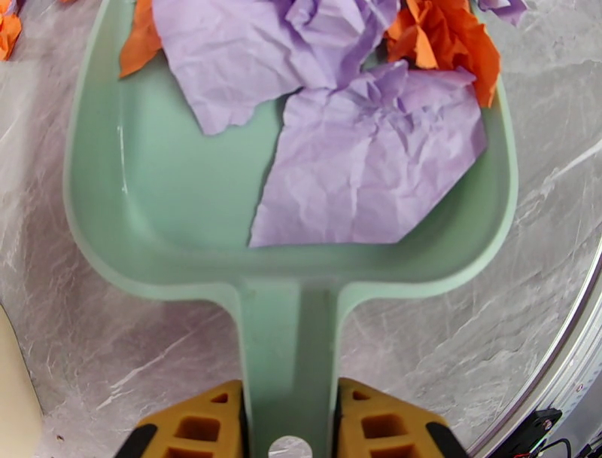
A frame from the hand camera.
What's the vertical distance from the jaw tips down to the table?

47 mm

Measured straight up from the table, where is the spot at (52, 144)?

0 mm

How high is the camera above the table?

117 mm

